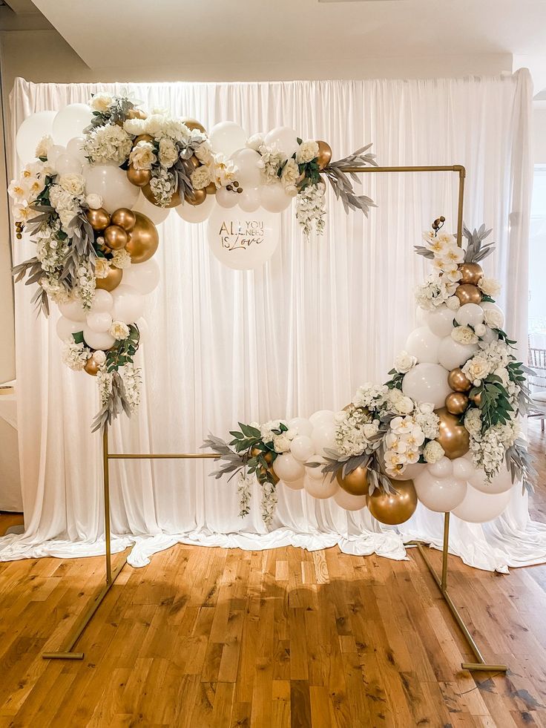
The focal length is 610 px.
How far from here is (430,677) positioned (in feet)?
7.40

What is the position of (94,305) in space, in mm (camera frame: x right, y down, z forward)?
(-724, -238, 2486)

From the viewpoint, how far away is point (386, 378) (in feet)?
11.6

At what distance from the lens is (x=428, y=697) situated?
215 centimetres

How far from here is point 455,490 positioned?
7.82 feet

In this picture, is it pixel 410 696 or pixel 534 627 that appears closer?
pixel 410 696

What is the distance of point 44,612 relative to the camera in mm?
2752

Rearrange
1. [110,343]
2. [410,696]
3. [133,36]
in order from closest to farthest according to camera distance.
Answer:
1. [410,696]
2. [110,343]
3. [133,36]

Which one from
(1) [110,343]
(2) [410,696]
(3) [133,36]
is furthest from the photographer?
(3) [133,36]

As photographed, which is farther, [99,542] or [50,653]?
[99,542]

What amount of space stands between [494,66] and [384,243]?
1253mm

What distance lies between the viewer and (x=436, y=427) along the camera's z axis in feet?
7.69

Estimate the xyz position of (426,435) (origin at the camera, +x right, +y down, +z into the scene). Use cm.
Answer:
(59, 27, 233)

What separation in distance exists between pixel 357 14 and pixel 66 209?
1.85 metres

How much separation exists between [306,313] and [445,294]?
1.18 m

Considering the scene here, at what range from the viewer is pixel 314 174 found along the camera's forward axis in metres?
2.48

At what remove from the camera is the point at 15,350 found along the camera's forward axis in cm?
406

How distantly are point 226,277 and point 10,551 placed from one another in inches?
75.6

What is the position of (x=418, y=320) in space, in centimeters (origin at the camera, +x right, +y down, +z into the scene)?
(64, -19, 269)

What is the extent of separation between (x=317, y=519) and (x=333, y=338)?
3.52 ft

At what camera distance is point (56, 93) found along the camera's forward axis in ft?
11.1

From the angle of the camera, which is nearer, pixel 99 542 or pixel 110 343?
pixel 110 343

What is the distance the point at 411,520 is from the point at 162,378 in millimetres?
1666
